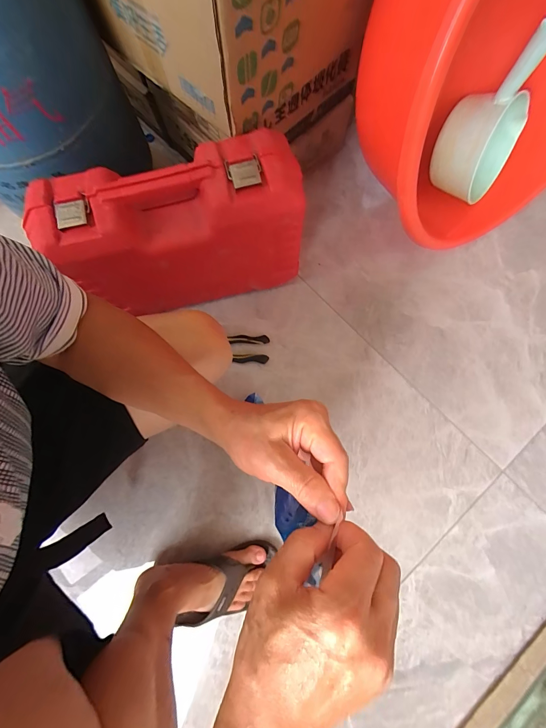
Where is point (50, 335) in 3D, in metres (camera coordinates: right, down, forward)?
(-0.212, -0.027, 0.312)

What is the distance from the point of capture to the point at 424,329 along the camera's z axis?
711 millimetres

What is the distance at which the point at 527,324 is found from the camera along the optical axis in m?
0.724

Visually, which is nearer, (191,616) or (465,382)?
(191,616)

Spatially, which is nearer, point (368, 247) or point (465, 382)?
point (465, 382)

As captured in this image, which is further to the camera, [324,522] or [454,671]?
[454,671]

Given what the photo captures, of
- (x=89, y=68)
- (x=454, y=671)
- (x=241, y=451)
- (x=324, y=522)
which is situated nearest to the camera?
(x=324, y=522)

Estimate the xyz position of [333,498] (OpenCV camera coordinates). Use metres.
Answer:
(0.044, 0.097, 0.237)

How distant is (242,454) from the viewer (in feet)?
0.845

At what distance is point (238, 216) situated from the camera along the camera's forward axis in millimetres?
472

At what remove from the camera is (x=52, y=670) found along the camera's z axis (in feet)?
0.944

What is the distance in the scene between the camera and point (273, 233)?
1.711ft

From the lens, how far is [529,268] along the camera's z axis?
74.6cm

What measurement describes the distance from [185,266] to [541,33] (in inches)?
27.03

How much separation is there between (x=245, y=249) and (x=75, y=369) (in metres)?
0.328

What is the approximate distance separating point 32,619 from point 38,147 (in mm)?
627

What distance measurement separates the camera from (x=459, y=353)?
69.8 centimetres

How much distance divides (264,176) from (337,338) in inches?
14.13

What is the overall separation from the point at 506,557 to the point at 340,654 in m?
0.652

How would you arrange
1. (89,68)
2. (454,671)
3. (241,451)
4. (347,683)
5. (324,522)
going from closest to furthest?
(347,683), (324,522), (241,451), (89,68), (454,671)

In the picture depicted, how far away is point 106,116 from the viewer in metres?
0.561

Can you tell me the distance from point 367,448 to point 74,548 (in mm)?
534

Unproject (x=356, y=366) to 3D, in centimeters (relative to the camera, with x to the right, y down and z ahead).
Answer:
(18.1, 0.6, 70.3)
